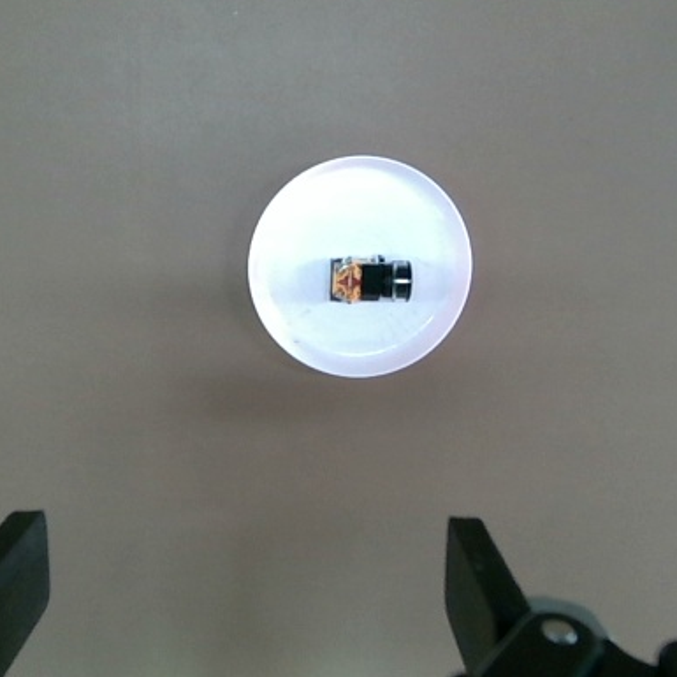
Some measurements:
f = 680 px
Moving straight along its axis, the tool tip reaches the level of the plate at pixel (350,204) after 42 cm.
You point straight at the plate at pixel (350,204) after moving 6 cm right and 8 cm up.
